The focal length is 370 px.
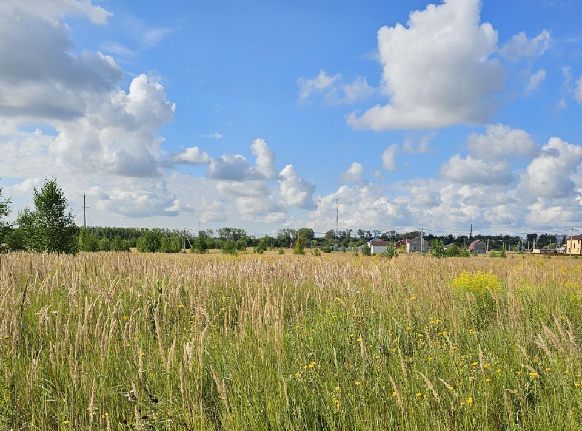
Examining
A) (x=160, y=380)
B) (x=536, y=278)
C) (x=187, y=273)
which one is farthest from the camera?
(x=536, y=278)

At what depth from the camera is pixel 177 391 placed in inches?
105

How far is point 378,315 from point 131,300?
11.2 ft

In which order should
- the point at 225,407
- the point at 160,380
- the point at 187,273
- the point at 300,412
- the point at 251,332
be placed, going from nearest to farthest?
the point at 225,407 < the point at 300,412 < the point at 160,380 < the point at 251,332 < the point at 187,273

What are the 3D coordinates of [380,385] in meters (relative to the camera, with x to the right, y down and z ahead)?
(0.65, 1.23, 2.65)

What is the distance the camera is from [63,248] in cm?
2511

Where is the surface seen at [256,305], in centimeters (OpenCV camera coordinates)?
(-32, 84, 341)

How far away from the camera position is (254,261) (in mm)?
8391

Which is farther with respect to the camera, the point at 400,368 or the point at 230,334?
the point at 230,334

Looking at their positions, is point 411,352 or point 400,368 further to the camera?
point 411,352

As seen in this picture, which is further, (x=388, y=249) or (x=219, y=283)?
(x=388, y=249)

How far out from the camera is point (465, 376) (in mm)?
2752

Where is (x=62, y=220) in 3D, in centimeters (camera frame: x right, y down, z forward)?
(-1599, 36, 2566)

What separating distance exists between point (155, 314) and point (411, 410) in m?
1.88

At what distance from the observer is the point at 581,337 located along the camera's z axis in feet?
14.6

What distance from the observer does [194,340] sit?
7.09 ft

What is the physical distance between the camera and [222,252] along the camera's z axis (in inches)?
1442

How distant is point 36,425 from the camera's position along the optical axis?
101 inches

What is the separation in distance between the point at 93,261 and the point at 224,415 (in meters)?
6.58

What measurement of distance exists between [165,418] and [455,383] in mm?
2076

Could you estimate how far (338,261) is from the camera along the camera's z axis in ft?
42.3

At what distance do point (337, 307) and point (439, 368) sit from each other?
6.31ft

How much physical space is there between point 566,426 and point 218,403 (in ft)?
7.39
